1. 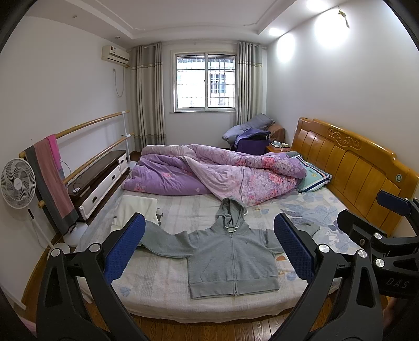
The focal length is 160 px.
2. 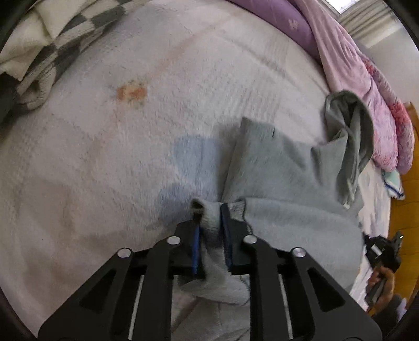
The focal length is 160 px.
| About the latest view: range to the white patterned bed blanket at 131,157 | 0.12 m |
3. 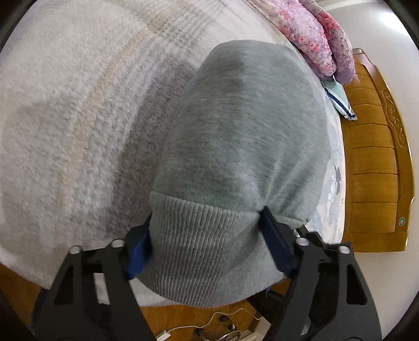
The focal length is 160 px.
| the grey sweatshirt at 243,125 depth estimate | 0.08 m |
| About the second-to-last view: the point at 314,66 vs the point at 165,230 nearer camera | The point at 165,230 |
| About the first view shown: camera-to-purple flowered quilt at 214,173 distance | 1.34 m |
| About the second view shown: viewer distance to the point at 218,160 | 0.15 m |
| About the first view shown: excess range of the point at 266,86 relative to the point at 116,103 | 0.48 m |
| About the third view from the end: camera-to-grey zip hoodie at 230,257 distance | 0.75 m |
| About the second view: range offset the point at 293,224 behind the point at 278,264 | 0.10 m |
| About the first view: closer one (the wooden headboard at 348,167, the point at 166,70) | The wooden headboard at 348,167 |
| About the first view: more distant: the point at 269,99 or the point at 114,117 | The point at 269,99 |
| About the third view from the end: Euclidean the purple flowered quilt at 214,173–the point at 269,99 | 2.67 m |
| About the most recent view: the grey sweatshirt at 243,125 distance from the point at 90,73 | 0.13 m |
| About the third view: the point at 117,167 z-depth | 0.10 m |
